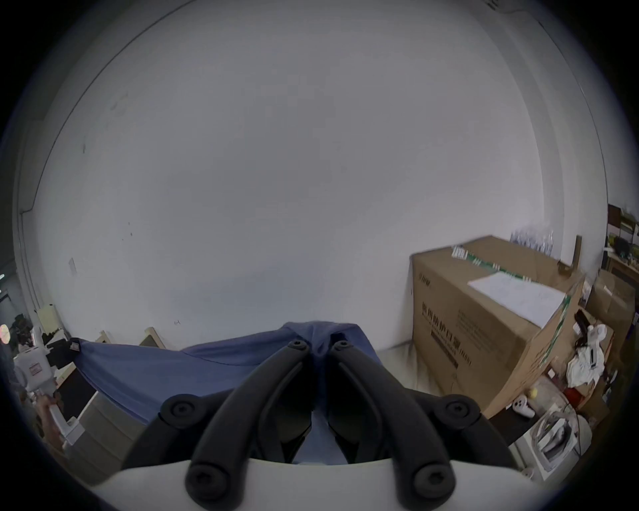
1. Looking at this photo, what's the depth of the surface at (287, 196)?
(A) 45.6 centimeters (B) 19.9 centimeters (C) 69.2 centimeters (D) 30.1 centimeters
(C)
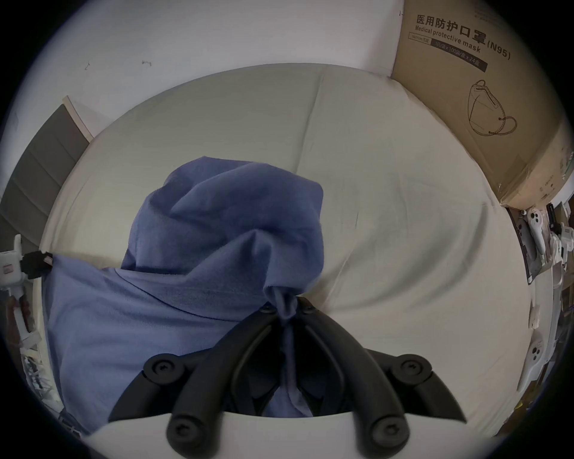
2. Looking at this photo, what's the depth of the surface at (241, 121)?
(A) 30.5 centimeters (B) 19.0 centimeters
(B)
